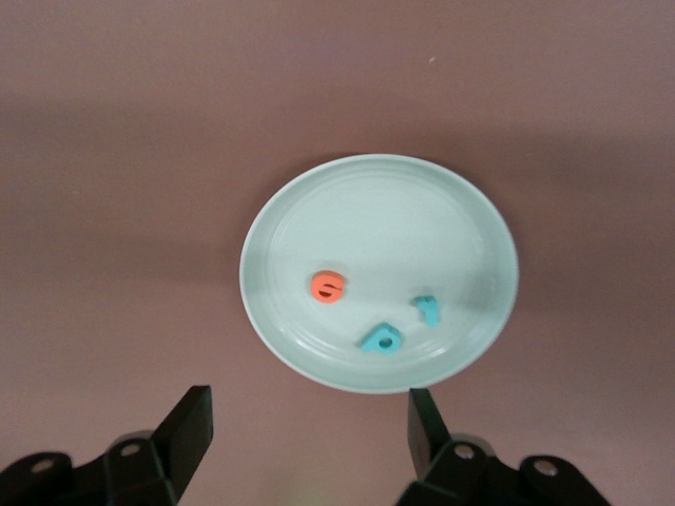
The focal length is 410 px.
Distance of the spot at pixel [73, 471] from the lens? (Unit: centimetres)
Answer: approximately 10.7 cm
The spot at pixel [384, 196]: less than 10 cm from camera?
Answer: no
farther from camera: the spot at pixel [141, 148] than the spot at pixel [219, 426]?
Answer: no
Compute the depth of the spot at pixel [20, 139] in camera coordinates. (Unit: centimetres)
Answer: approximately 28.7 cm
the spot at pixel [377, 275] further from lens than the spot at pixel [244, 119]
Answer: yes
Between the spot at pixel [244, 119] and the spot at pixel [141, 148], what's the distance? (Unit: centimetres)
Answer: approximately 7.8 cm
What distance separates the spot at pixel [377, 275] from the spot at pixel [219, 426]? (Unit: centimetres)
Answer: approximately 23.6 cm
